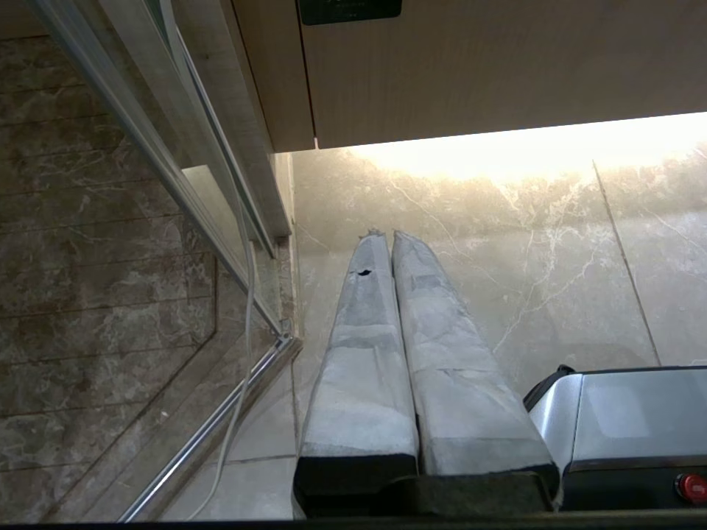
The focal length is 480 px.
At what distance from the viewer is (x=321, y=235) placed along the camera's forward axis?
30.99 inches

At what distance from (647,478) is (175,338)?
1.945ft

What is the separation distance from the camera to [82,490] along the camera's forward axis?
575 millimetres

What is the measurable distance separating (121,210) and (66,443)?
349 mm

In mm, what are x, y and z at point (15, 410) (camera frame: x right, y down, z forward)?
(-454, 195, 608)

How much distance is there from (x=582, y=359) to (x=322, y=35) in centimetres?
58.8

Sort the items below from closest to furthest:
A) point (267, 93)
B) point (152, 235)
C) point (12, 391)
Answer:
1. point (267, 93)
2. point (12, 391)
3. point (152, 235)

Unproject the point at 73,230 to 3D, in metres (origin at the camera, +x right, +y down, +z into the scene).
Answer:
(-0.440, -0.052, 0.717)

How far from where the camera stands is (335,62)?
1.599 feet

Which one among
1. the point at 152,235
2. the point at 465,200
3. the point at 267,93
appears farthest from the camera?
the point at 465,200

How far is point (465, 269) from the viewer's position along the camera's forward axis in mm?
774

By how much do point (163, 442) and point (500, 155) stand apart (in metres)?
0.713

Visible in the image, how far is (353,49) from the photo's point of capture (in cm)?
47.7

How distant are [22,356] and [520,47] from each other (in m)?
0.743

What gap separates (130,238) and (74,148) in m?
0.201

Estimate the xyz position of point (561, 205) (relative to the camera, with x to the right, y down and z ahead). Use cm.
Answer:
(35.2, -10.0, 82.2)

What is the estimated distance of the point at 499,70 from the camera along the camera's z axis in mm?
532

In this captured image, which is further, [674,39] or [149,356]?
[149,356]

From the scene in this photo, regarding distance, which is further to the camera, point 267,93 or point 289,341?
point 289,341

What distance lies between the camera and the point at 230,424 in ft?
2.007

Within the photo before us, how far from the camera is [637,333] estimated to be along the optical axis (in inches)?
28.98

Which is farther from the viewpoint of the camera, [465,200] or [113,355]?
[465,200]

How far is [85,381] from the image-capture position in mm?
628
